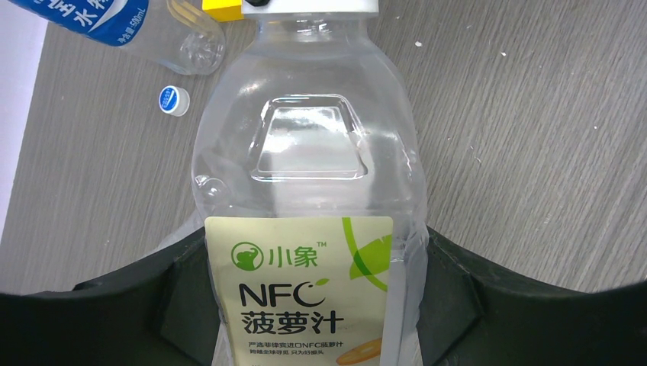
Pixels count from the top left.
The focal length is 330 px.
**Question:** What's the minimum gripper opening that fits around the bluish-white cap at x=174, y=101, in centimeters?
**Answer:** Close to 3.1 centimeters.

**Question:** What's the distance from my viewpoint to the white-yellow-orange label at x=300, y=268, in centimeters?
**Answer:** Maybe 9.2 centimeters.

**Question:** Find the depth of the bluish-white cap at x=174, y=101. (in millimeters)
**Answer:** Around 342 millimeters.

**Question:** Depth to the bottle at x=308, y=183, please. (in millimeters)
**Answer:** 85 millimeters from the camera.

